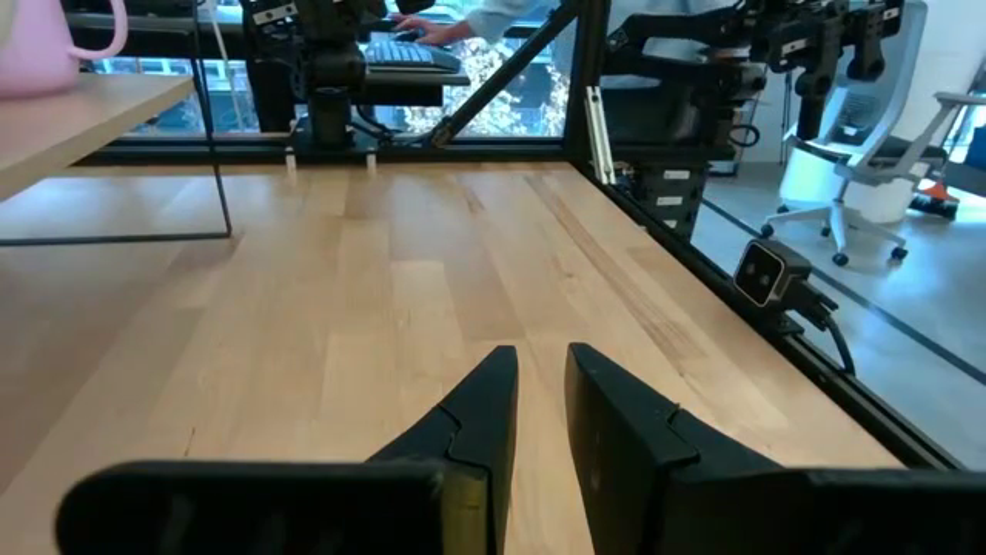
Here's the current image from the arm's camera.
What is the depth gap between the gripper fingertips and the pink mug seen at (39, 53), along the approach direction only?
Something like 9.4 in.

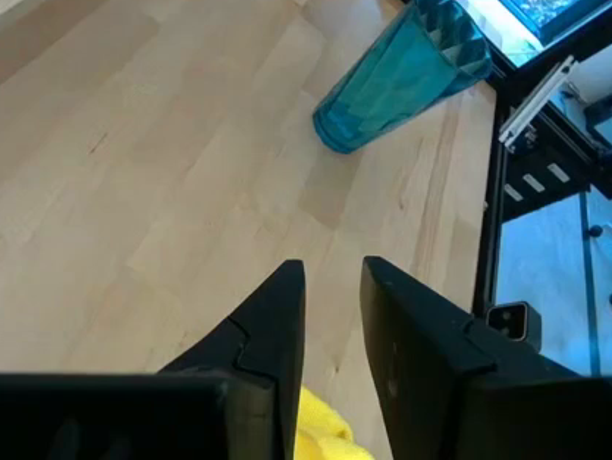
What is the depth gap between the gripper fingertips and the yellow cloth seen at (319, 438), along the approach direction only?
Something like 6.1 in.

